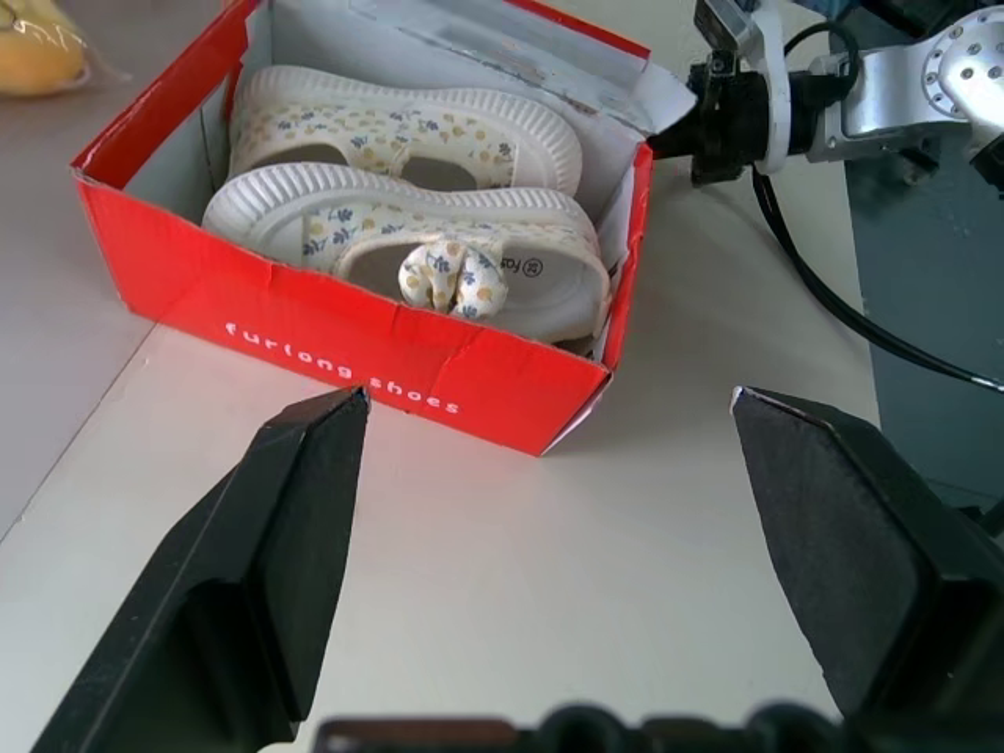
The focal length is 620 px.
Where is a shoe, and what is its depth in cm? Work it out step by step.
Location: (399, 250)
Edge pixels: (236, 178), (609, 283)
Span in the image = √((609 − 236)² + (283 − 178)²) = 387 px
Physical span ≈ 14.6 cm
Depth = focal length × physical span / span in the image = 620 × 14.6 / 387 = 23.4 cm
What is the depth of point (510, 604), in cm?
24.5
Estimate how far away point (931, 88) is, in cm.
30.2
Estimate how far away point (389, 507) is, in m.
0.25
